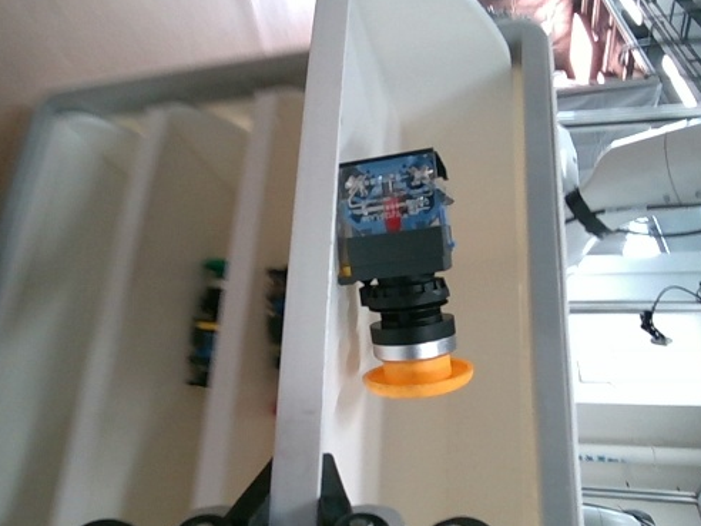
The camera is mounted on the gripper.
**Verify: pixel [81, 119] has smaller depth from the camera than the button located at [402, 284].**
No.

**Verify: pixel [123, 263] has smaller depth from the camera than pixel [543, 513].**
No.

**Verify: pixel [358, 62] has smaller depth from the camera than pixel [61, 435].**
Yes.

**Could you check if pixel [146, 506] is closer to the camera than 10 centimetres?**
No.

